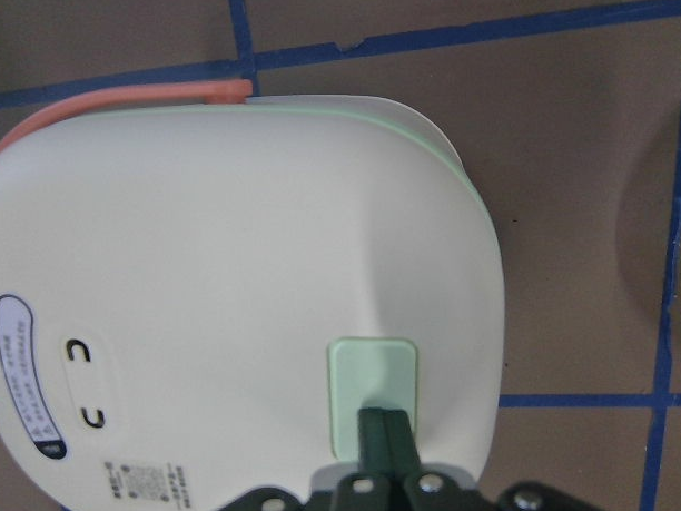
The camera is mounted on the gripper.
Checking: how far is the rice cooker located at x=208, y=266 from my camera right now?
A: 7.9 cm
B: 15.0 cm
B: 15.0 cm

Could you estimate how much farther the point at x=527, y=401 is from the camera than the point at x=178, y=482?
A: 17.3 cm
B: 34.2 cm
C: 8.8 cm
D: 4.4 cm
A: 17.3 cm

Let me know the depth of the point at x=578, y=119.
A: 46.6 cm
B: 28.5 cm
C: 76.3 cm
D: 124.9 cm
B: 28.5 cm

